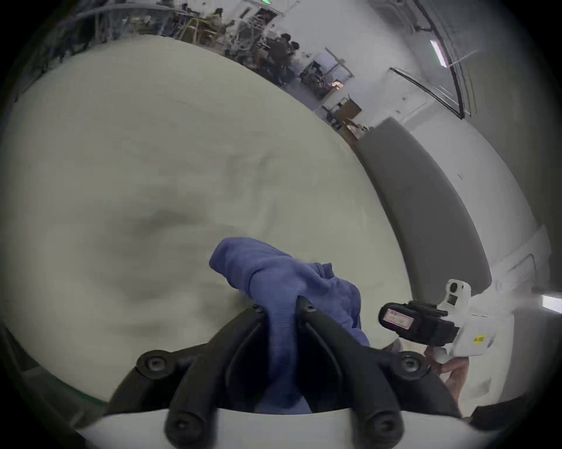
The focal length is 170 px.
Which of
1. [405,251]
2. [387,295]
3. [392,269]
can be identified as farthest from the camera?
[405,251]

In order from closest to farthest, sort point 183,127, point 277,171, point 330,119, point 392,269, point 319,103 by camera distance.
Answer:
point 183,127
point 277,171
point 392,269
point 330,119
point 319,103

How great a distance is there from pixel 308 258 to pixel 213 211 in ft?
0.640

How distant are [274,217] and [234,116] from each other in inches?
12.54

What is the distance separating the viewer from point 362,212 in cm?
65.9

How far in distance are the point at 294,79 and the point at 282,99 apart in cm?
551.6

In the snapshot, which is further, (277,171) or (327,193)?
(327,193)

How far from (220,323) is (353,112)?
20.284 ft

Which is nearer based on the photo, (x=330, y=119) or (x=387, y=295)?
(x=387, y=295)

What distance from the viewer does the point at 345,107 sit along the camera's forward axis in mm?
4249

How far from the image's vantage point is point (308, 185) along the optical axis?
45.2 cm

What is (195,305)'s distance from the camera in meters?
0.164

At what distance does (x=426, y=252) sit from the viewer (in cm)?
72.2

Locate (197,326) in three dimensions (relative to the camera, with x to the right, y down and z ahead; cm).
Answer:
(-9.6, 11.7, 15.3)

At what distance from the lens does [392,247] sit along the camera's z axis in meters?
0.766

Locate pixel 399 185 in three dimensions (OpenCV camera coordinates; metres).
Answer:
(0.819, -0.276, 0.951)

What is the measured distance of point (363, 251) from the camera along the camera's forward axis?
0.499 meters

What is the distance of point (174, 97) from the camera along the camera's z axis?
277 millimetres

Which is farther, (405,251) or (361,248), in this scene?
(405,251)

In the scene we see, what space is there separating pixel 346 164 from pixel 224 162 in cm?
80.3

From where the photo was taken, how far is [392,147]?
1.024 meters

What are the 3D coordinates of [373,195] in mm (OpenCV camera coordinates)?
(610, -193, 986)

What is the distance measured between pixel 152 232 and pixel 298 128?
701 mm
